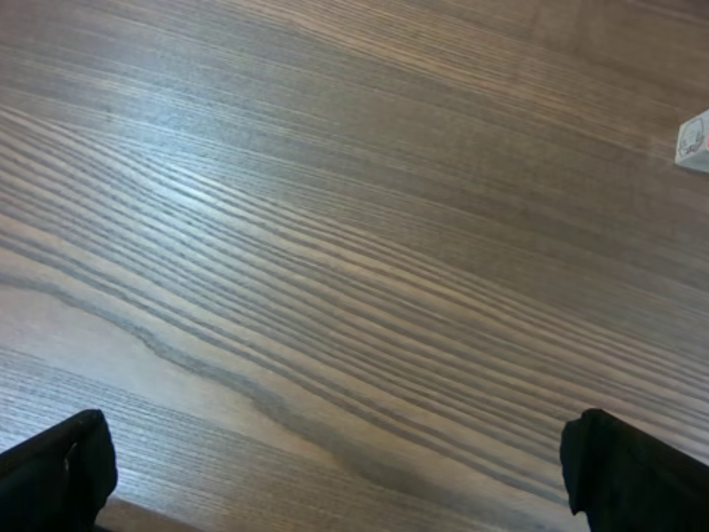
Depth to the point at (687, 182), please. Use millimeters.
333 mm

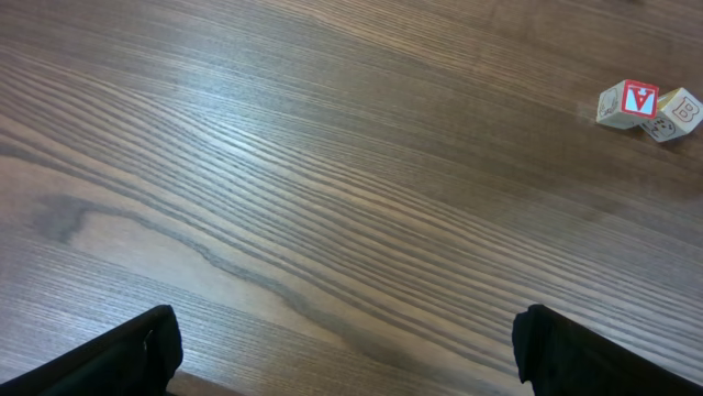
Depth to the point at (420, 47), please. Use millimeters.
338 mm

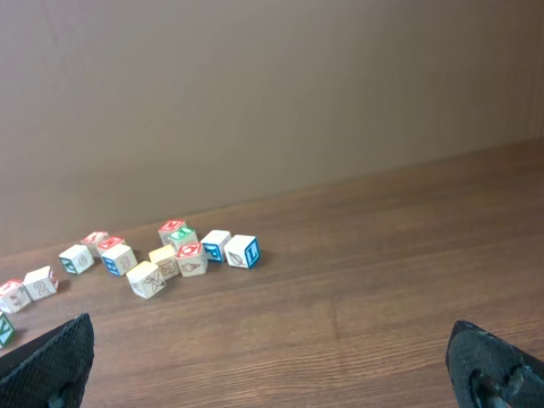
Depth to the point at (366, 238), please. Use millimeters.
462 mm

